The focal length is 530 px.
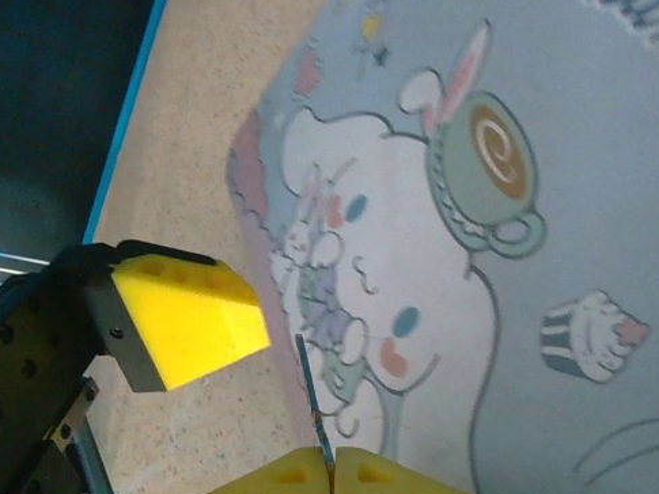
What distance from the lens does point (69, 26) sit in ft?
1.937

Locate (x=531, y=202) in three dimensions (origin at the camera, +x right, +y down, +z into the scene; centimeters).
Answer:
(3.7, -0.8, 9.7)

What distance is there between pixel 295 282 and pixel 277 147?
4.9cm

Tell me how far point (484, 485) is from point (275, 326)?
7.6 centimetres

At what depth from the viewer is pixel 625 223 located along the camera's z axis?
3.30 inches

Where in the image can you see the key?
(313, 398)

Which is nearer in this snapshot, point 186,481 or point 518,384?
point 518,384

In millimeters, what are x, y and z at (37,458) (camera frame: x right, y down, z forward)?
(-97, 70, 170)

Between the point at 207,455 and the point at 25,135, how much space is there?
0.466 meters

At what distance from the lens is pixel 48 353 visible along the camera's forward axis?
0.183 meters

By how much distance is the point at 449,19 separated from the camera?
0.407 ft

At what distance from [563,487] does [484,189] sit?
0.182 ft

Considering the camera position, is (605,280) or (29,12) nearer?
(605,280)

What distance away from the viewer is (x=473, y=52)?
0.381ft

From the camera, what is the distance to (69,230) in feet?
2.139

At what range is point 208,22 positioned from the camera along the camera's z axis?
1.485 feet

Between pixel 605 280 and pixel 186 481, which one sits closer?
pixel 605 280

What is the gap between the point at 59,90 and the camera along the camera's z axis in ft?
1.976
